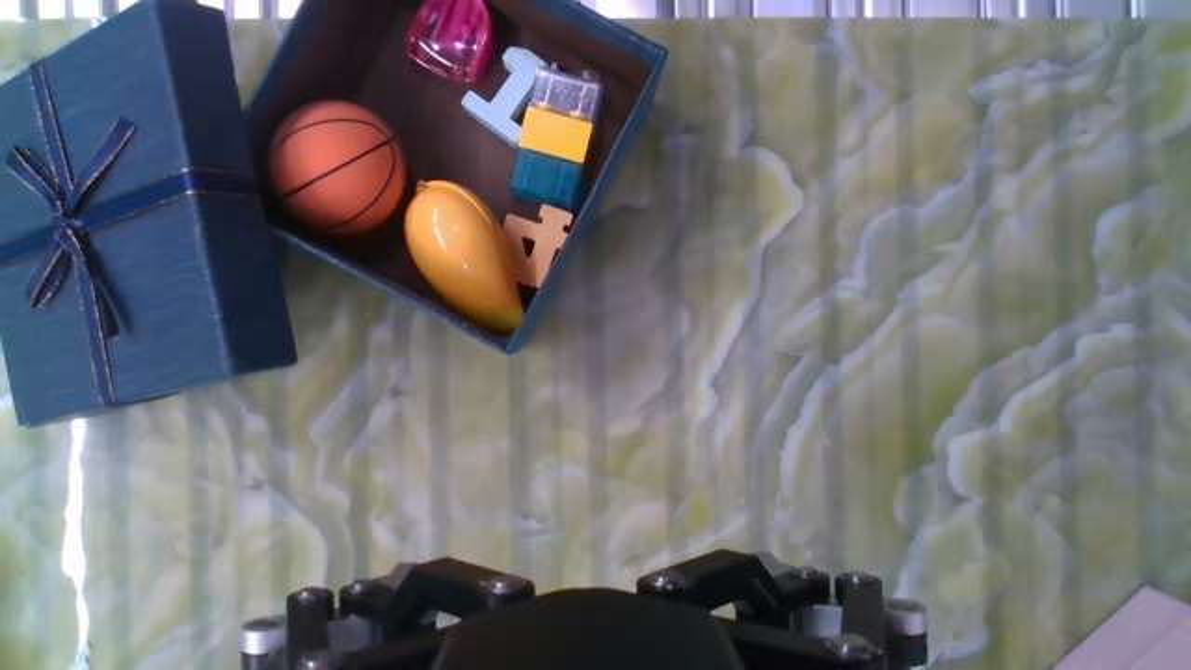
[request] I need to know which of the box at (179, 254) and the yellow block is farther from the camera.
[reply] The yellow block
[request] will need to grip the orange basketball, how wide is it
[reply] 5.7 centimetres
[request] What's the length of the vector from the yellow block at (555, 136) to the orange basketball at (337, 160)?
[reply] 9.9 centimetres
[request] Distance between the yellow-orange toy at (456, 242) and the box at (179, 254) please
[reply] 11.5 centimetres
